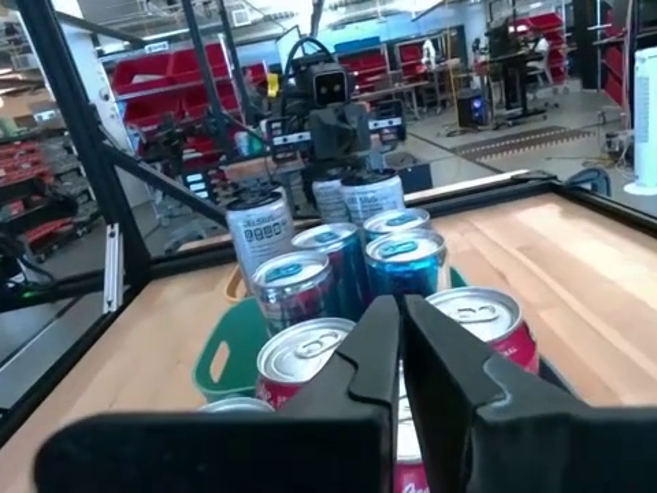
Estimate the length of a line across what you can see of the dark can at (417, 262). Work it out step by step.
True size ≈ 4.9 cm
Endpoints: (368, 271), (446, 258)
Size in the image = √((446 − 368)² + (271 − 258)²) = 79 px
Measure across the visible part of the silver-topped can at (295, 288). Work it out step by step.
True size ≈ 4.9 cm
Endpoints: (258, 300), (332, 277)
Size in the image = √((332 − 258)² + (300 − 277)²) = 77 px
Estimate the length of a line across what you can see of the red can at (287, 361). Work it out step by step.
True size ≈ 5.3 cm
Endpoints: (256, 394), (331, 318)
Size in the image = √((331 − 256)² + (394 − 318)²) = 107 px
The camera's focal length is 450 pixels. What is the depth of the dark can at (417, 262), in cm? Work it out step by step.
Distance from the camera = focal length × true size ÷ size in the image = 450 × 4.9 ÷ 79 = 27.9 cm
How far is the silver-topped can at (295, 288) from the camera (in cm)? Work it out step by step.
Distance from the camera = focal length × true size ÷ size in the image = 450 × 4.9 ÷ 77 = 28.6 cm
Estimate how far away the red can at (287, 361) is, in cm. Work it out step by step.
Distance from the camera = focal length × true size ÷ size in the image = 450 × 5.3 ÷ 107 = 22.3 cm
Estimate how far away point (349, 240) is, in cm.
32.2
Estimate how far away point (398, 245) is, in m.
0.291
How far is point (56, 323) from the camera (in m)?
0.672
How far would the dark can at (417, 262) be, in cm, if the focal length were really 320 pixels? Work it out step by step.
Distance from the camera = focal length × true size ÷ size in the image = 320 × 4.9 ÷ 79 = 19.8 cm
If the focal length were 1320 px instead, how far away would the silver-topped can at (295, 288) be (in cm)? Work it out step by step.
Distance from the camera = focal length × true size ÷ size in the image = 1320 × 4.9 ÷ 77 = 84.0 cm
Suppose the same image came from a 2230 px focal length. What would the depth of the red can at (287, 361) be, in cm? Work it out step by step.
Distance from the camera = focal length × true size ÷ size in the image = 2230 × 5.3 ÷ 107 = 110.5 cm
